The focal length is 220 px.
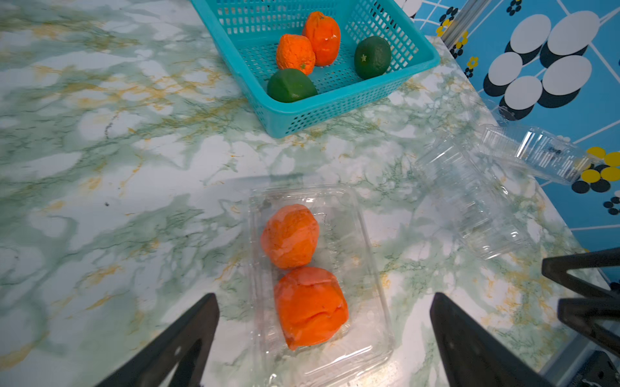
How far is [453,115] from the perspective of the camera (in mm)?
522

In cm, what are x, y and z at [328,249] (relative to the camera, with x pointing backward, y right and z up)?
(-29.0, 1.1, -8.5)

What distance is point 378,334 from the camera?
0.874ft

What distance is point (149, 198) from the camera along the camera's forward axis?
24.6 centimetres

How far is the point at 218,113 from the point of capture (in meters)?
0.318

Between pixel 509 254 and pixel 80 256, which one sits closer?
pixel 80 256

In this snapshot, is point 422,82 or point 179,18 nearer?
point 179,18

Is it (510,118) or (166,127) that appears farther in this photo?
(510,118)

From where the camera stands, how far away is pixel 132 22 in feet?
1.090

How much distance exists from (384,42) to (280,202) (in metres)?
0.338

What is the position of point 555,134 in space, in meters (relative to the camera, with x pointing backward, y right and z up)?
(-0.535, 0.580, 0.108)

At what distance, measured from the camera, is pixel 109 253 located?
0.711ft

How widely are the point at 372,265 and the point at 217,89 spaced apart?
1.101 ft

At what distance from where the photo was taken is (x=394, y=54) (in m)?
0.434

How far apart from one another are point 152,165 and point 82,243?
9.5cm

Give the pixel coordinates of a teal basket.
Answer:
(335, 111)

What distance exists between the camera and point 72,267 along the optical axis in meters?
0.204

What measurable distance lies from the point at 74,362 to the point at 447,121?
0.653 m
